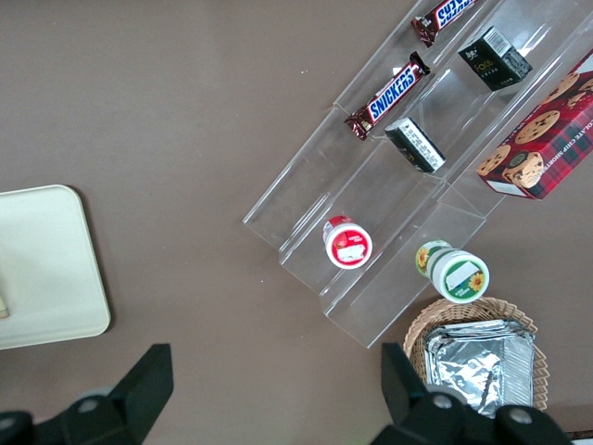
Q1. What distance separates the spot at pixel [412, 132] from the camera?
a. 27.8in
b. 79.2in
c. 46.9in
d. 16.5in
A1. d

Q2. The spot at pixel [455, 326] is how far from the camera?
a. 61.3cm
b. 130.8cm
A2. a

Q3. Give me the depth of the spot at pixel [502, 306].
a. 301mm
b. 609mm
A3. b

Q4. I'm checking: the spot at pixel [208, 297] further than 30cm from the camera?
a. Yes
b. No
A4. a

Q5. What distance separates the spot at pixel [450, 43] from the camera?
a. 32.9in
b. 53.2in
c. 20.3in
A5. c

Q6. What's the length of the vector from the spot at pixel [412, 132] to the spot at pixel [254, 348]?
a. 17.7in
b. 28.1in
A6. a

